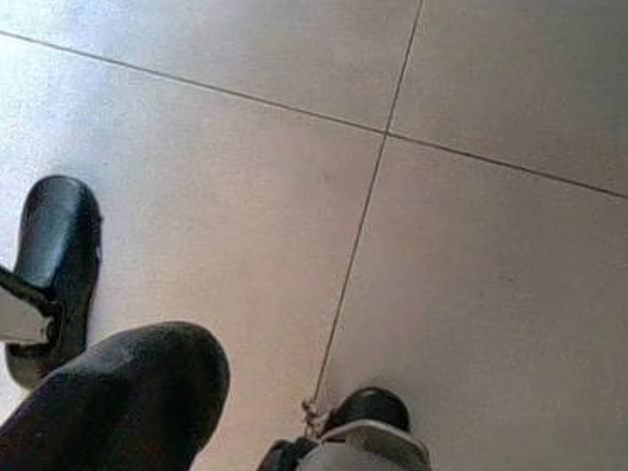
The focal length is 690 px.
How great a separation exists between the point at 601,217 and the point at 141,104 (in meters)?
0.429

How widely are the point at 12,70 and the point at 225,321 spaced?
11.97 inches

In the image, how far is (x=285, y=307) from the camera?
0.616m

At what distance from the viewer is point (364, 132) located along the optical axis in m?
0.621

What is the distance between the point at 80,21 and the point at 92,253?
21.4 centimetres

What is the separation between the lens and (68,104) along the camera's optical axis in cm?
65.3

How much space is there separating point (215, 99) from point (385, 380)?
29.7 centimetres

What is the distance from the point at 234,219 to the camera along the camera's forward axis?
2.059 feet

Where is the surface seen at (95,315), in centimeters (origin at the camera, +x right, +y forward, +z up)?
(-19.8, 63.4, -7.4)

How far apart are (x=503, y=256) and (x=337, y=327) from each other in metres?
0.162

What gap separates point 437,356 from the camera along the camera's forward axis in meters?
0.598

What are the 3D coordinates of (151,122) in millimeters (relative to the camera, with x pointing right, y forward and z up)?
(-147, 643, 101)

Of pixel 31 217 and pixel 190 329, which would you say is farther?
pixel 31 217

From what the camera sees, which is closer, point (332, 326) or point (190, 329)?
point (190, 329)

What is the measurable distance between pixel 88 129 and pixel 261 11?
19.1 centimetres

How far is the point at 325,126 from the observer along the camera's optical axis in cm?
62.5

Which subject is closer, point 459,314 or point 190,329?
point 190,329

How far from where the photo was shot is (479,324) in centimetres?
59.7

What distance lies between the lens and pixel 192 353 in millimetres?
95

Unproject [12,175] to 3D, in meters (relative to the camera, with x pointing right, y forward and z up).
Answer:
(-0.276, 0.654, 0.054)

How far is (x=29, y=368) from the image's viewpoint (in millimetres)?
606
